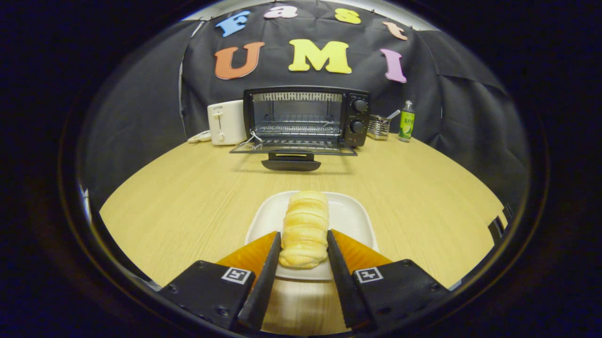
Scanning the image right to left, which of the green bottle seen at column 407, row 121 or the white toaster would the arm reach last?
Answer: the white toaster
With the camera held level facing south, which way from centre lies the green bottle seen at column 407, row 121, west or east?
Answer: west
